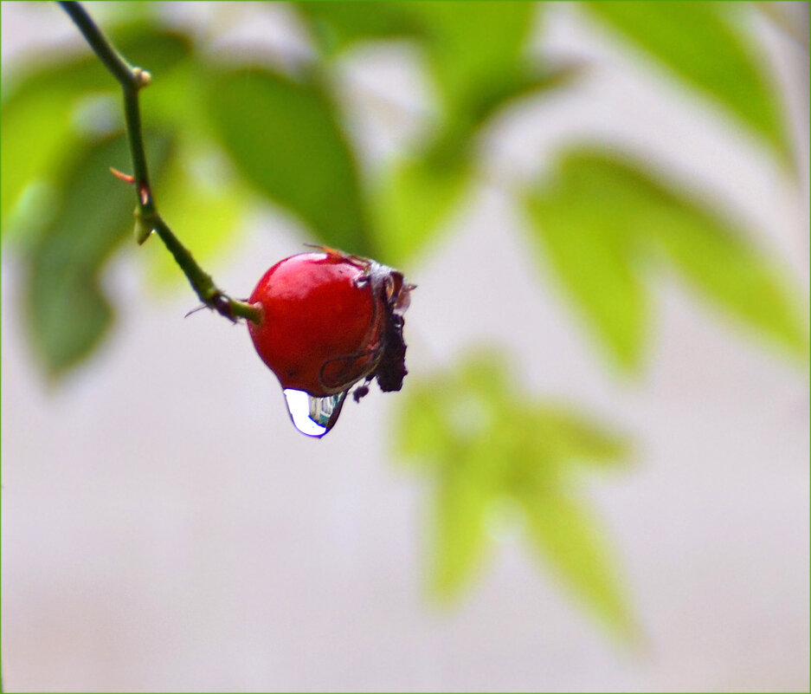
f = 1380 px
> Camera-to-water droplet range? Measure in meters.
0.119
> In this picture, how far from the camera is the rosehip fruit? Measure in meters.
0.116
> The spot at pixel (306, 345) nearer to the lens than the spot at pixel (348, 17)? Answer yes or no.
Yes.
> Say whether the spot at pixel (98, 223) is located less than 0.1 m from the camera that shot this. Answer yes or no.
No.
